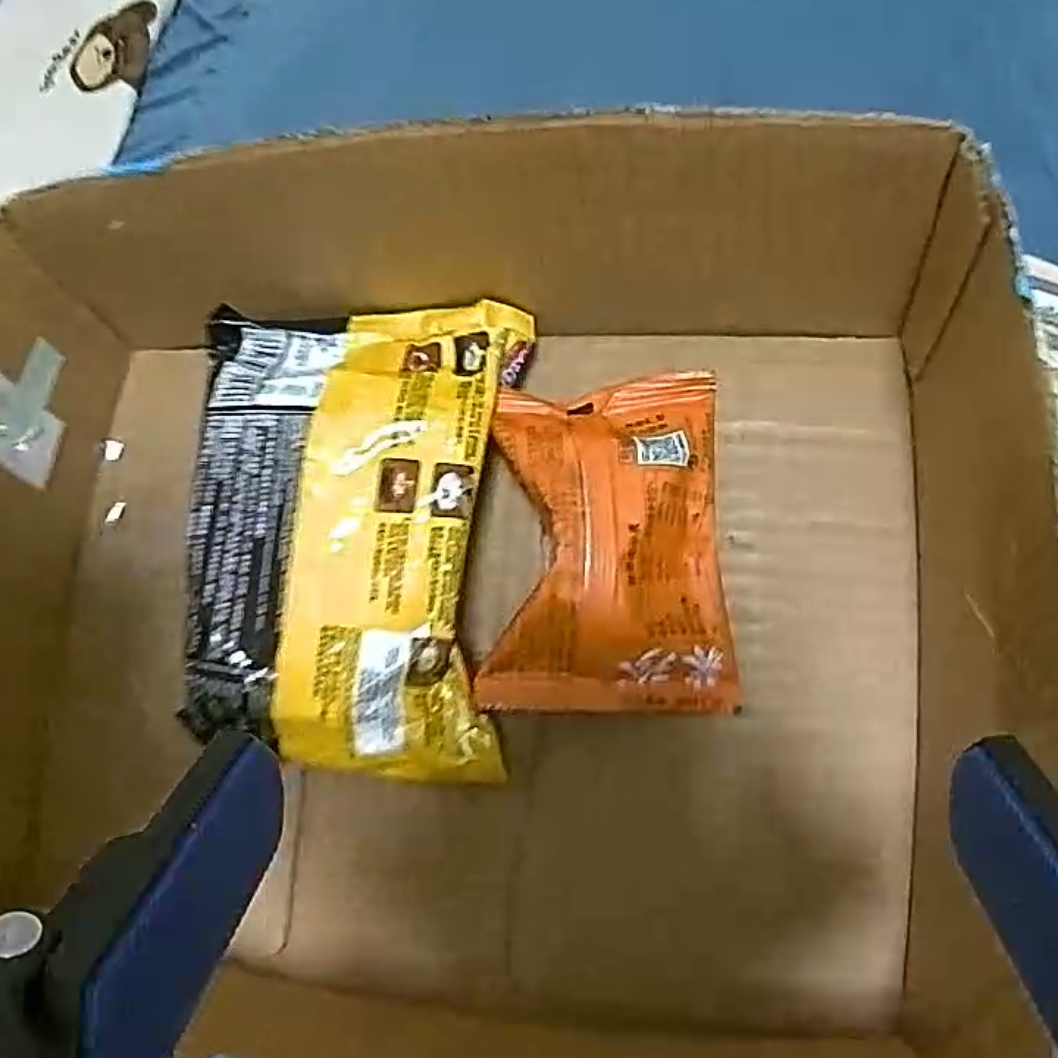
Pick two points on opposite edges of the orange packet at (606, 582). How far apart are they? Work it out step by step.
True span ≈ 10.7 cm
Edges: (606, 387), (606, 714)
Apparent span = 714 − 387 = 327 px
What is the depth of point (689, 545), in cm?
27.9
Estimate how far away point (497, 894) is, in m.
0.262
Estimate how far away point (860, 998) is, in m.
0.237
